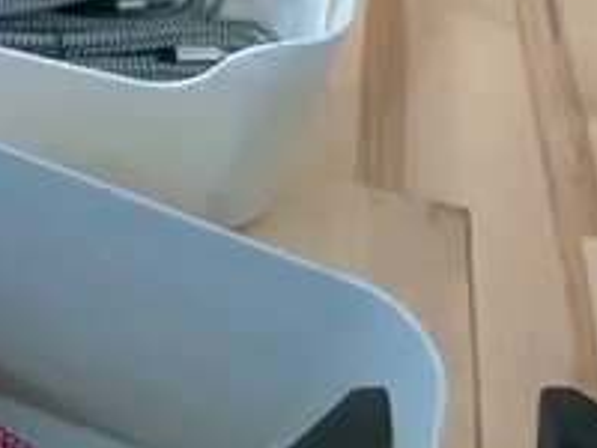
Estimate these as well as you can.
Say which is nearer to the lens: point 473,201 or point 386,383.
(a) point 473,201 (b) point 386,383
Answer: b
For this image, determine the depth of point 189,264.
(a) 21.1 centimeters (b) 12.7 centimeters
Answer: a
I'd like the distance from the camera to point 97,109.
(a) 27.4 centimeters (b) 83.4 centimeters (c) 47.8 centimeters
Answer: a
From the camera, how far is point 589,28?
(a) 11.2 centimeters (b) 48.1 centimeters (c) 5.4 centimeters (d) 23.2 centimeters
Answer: b
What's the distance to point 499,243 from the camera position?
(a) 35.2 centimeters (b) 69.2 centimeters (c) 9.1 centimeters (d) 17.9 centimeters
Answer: a
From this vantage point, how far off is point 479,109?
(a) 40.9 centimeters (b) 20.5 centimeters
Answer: a
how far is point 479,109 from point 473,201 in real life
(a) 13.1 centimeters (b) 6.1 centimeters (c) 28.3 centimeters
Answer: b
